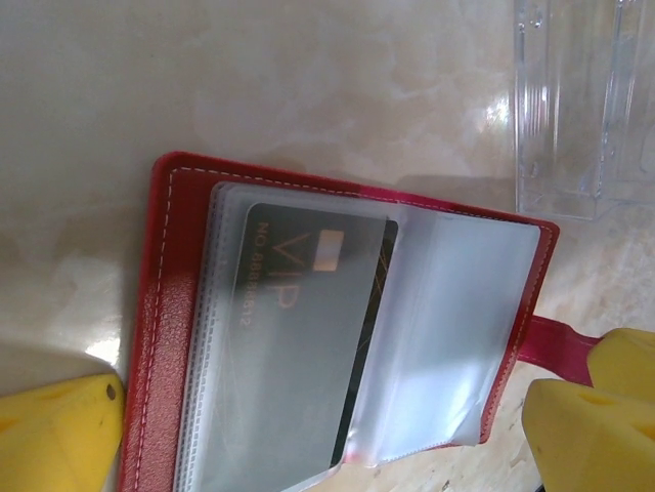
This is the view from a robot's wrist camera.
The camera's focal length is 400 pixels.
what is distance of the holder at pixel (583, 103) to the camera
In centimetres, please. Roughly 20.0 centimetres from the viewpoint.
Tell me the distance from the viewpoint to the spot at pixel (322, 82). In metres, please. Looks like 0.104 metres.
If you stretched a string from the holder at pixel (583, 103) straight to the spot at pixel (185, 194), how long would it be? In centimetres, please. My estimate is 20.8 centimetres.
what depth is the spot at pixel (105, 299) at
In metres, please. The camera is 0.086 metres from the spot at pixel (105, 299).
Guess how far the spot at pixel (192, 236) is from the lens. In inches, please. Around 3.4 inches.
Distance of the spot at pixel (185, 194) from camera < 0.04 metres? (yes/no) no
